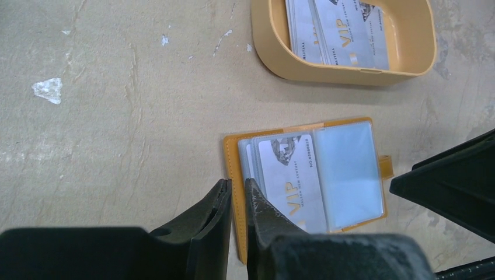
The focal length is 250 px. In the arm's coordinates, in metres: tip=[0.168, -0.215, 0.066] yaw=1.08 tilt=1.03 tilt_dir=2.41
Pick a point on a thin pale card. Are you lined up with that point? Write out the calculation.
Thin pale card: at (289, 168)
Going straight down, the gripper lands at: (214, 183)
Error right in the picture ≈ 0.059 m
Error up in the picture ≈ 0.012 m
Picture right, in the arm's axes = (cos(yaw), sin(yaw)) = (cos(1.08), sin(1.08)) = (0.471, 0.882)
Picture up, in the arm's axes = (-sin(yaw), cos(yaw)) = (-0.882, 0.471)
Move = error right · picture right + error up · picture up = 0.059 · (0.471, 0.882) + 0.012 · (-0.882, 0.471) = (0.017, 0.058) m
Target = tip + move = (0.168, -0.215) + (0.017, 0.058) = (0.185, -0.157) m
Length of the move = √(0.017² + 0.058²) = 0.060 m
Lined up (within 0.02 m)? 0.060 ≥ 0.02, so no
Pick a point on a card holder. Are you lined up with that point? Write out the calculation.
Card holder: at (342, 142)
Going straight down, the gripper lands at: (214, 183)
Error right in the picture ≈ 0.117 m
Error up in the picture ≈ 0.039 m
Picture right, in the arm's axes = (cos(yaw), sin(yaw)) = (cos(1.08), sin(1.08)) = (0.471, 0.882)
Picture up, in the arm's axes = (-sin(yaw), cos(yaw)) = (-0.882, 0.471)
Move = error right · picture right + error up · picture up = 0.117 · (0.471, 0.882) + 0.039 · (-0.882, 0.471) = (0.021, 0.122) m
Target = tip + move = (0.168, -0.215) + (0.021, 0.122) = (0.189, -0.093) m
Length of the move = √(0.021² + 0.122²) = 0.124 m
Lined up (within 0.02 m)? 0.124 ≥ 0.02, so no
